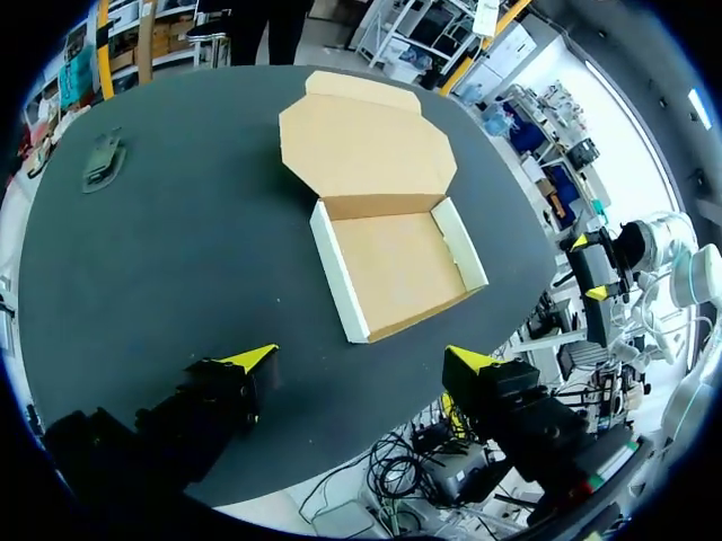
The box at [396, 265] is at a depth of 28.4 cm.
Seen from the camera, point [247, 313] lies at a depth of 20.0 cm.
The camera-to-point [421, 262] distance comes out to 30.2 cm.
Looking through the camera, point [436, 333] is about 27.5 cm away.
